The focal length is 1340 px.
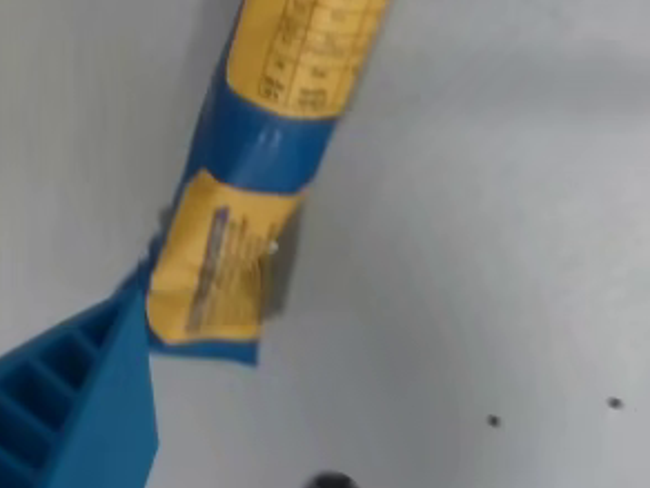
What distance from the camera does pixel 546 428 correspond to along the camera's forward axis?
1.304ft

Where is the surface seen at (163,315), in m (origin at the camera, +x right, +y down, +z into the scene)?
(-0.042, 0.019, 0.352)

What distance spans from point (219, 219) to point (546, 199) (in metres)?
0.093

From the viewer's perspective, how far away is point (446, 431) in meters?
0.399

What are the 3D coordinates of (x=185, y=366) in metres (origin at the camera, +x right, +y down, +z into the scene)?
(-0.040, 0.036, 0.393)

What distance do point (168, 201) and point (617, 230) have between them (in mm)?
124

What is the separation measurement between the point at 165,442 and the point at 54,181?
0.086 metres

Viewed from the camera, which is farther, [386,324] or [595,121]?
[386,324]

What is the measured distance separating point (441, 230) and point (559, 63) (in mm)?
57

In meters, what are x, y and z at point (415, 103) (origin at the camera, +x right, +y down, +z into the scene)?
(0.024, -0.037, 0.358)

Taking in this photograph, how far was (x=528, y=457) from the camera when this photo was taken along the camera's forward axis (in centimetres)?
40.1

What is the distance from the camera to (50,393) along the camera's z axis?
0.137 metres

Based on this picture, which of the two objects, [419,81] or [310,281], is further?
[310,281]

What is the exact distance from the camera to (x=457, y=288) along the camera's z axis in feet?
1.247

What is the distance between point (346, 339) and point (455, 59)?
8.9 centimetres

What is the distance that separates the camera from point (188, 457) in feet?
1.332

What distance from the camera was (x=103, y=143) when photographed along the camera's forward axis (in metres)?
0.366

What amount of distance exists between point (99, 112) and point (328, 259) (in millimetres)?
73

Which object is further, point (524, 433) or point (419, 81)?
point (524, 433)

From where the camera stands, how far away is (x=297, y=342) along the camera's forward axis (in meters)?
0.389

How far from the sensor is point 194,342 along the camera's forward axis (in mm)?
357
